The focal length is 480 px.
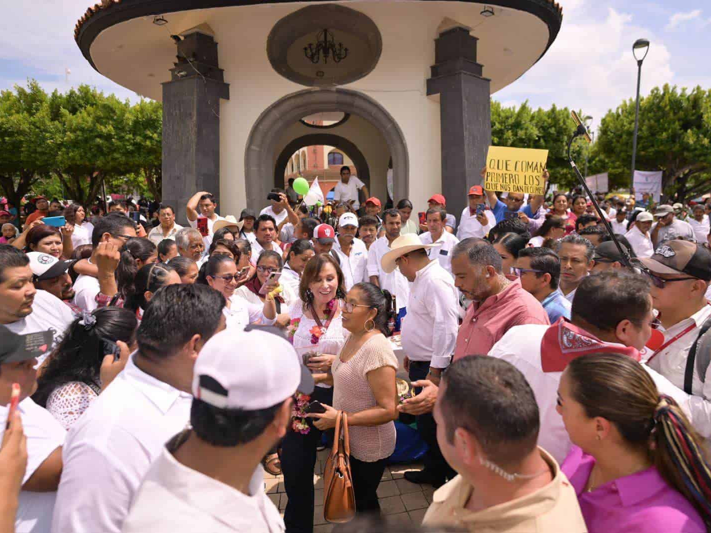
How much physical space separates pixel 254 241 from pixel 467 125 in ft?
20.8

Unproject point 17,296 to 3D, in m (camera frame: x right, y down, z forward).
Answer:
(-2.04, 0.18, 2.91)

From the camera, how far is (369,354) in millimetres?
2800

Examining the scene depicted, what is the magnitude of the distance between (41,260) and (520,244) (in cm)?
386

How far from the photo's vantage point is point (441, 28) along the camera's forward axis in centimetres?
1122

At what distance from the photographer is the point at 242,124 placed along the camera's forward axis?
11.6 metres

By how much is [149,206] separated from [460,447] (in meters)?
29.5

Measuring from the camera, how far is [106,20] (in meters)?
10.4

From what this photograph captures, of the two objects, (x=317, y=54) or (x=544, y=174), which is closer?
(x=544, y=174)

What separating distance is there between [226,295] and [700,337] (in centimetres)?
315

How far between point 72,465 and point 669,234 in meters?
8.16

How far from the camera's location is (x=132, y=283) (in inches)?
145

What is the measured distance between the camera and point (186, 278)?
3.78 metres

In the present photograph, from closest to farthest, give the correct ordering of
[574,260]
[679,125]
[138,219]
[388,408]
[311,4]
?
[388,408], [574,260], [311,4], [138,219], [679,125]

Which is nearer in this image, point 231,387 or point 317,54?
point 231,387

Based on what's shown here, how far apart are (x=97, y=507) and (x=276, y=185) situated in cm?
1734

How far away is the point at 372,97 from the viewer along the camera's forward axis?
11.5m

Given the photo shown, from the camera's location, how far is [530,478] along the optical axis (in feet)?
4.25

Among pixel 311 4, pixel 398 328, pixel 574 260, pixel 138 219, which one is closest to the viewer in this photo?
pixel 574 260

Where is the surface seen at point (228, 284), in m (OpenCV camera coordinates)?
(-1.02, 0.14, 3.85)

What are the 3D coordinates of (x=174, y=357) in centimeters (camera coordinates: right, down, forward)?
(-69, 35, 184)

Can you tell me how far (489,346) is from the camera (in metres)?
2.94

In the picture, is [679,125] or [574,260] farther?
[679,125]
